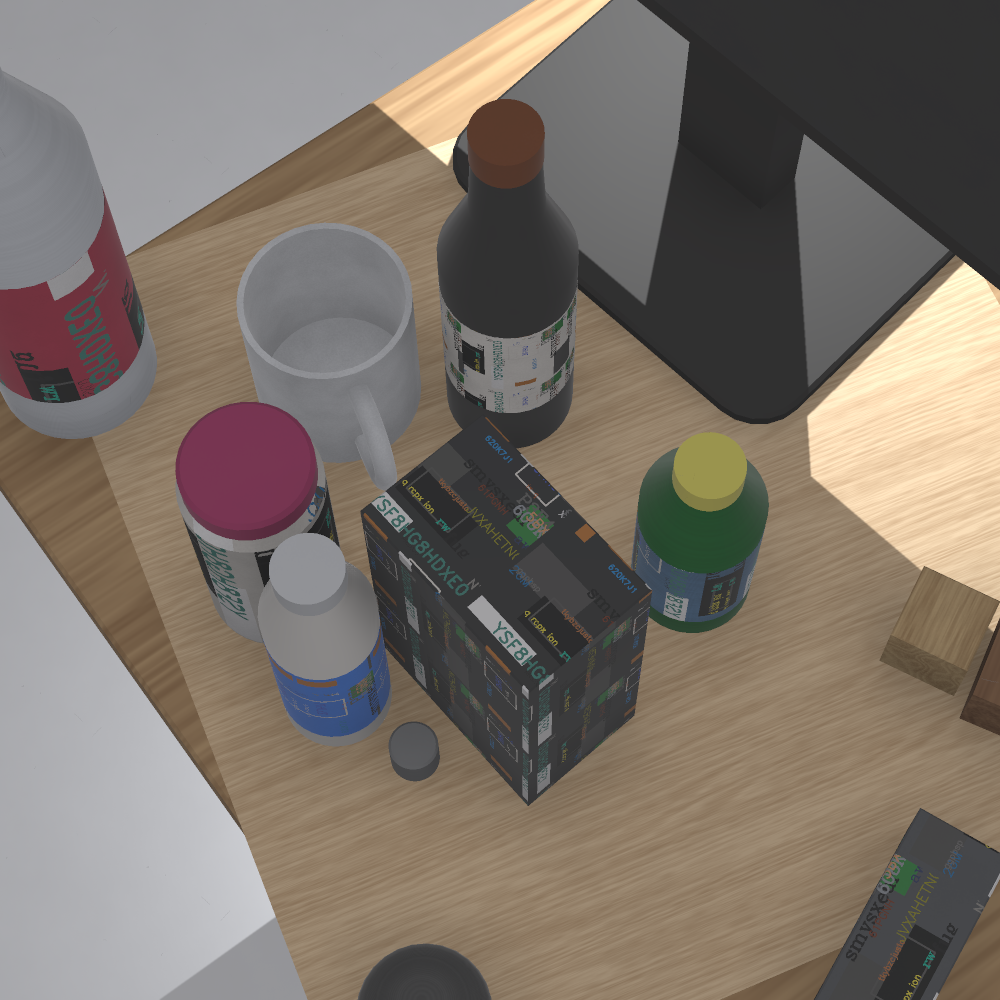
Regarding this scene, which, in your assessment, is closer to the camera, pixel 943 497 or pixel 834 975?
pixel 834 975

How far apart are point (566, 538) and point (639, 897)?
195 millimetres

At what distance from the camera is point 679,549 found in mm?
967

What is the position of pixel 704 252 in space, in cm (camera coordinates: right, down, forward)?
(9.9, -12.0, 111.5)

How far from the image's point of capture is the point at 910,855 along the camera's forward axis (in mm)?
969

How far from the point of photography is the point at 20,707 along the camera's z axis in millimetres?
1887

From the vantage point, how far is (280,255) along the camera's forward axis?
103.8 centimetres

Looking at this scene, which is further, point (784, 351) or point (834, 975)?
point (784, 351)

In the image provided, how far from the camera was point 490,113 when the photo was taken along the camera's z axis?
34.99 inches

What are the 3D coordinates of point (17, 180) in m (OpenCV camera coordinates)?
(-0.189, -0.125, 0.903)

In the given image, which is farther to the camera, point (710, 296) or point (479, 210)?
point (710, 296)

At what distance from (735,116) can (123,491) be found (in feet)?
1.103

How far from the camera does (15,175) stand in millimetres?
901

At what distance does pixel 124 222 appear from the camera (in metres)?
2.063

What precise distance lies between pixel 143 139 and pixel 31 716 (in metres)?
0.551

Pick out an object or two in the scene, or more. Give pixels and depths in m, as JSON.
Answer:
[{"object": "mug", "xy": [334, 326], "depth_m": 1.108}, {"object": "cylinder", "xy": [414, 751], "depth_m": 1.008}]

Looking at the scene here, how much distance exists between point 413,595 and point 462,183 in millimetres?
288

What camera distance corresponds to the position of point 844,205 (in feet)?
3.689
